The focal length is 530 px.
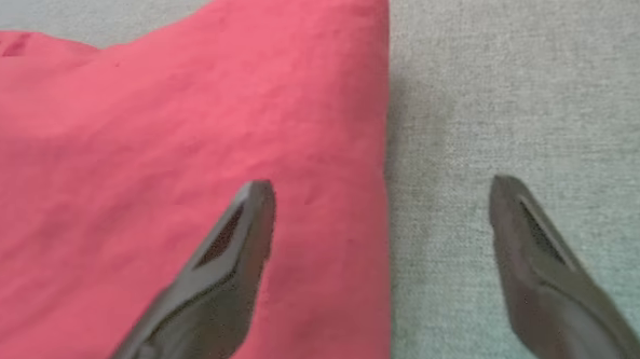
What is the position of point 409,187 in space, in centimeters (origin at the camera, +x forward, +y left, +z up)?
(15.4, -2.6, -0.2)

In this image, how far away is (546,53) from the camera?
0.169 metres

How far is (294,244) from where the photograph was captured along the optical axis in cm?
12.3

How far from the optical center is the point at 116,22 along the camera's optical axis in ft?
0.969

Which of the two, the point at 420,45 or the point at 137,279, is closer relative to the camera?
the point at 137,279

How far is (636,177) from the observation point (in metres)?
0.132

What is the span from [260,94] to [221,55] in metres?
0.022

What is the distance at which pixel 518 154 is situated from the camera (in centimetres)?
14.8

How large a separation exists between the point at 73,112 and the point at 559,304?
0.434 ft

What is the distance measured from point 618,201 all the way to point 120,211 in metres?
0.124

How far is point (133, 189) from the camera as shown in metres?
0.132

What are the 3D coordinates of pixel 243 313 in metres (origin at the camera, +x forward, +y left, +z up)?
(0.088, 0.012, -0.021)

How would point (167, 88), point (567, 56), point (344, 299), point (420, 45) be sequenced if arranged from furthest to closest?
point (420, 45) > point (567, 56) > point (167, 88) > point (344, 299)

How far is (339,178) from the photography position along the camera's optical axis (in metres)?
0.128

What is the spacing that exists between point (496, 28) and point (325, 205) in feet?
0.346

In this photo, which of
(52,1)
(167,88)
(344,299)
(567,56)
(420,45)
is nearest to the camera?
(344,299)

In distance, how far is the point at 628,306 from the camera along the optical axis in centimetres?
11.5

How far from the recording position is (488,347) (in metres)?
0.121

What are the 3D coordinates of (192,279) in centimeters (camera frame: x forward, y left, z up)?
(8.4, 1.9, -1.5)

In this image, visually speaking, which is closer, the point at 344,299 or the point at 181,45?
the point at 344,299

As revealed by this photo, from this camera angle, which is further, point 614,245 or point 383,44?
point 383,44

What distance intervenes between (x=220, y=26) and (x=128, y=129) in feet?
0.138

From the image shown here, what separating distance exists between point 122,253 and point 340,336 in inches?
2.16
